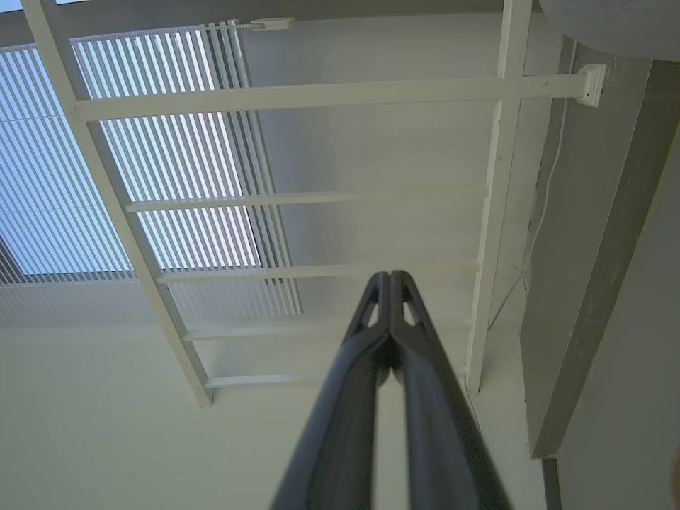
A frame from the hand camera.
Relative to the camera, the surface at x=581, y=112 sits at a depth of twenty-three inches.
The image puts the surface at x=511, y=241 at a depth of thirty-five inches.
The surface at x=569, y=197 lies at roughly twenty-five inches from the camera.
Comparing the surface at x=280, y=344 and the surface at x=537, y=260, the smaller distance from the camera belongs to the surface at x=537, y=260.
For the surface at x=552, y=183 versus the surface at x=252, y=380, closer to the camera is the surface at x=552, y=183.
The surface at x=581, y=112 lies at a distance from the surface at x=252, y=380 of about forty-three inches.
